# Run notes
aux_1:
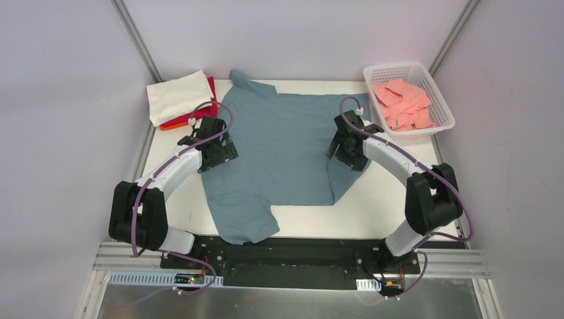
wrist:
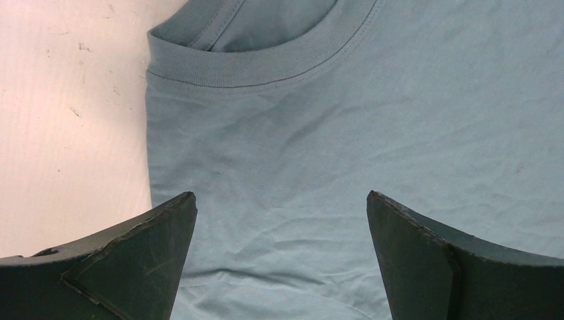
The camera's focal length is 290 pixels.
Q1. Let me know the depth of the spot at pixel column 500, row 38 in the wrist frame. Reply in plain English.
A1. Looks like 199mm.

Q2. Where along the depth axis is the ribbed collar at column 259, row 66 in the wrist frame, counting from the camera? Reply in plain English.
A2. 184mm from the camera.

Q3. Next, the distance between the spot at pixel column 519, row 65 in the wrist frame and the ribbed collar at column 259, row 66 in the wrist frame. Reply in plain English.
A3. It comes to 191mm.

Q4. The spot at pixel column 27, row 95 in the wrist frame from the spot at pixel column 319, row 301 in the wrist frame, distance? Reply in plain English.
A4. Somewhere around 266mm.

